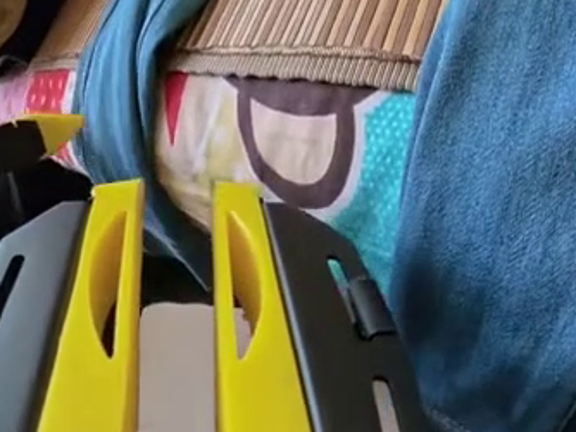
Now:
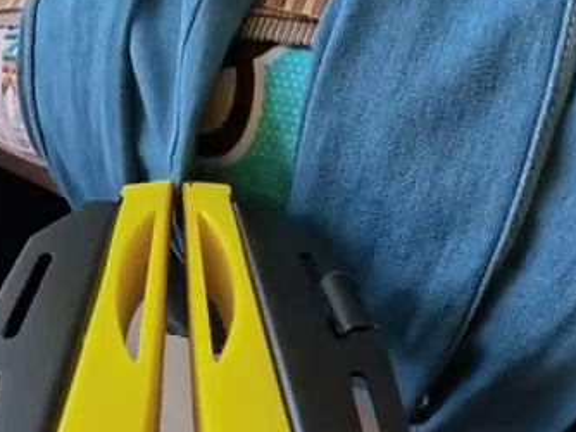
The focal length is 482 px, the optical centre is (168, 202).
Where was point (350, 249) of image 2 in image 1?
[453, 315]
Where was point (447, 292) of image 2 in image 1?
[557, 370]
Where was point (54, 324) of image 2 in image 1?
moved
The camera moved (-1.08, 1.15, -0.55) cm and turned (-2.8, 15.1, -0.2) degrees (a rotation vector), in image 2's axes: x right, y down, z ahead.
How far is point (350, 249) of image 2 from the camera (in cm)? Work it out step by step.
Same point in image 1: (453, 315)
Lens distortion: too large to triangulate
Depth ≈ 14.7 cm
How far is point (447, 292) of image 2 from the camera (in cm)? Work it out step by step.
Same point in image 1: (557, 370)
Lens distortion: too large to triangulate
Depth ≈ 12.4 cm
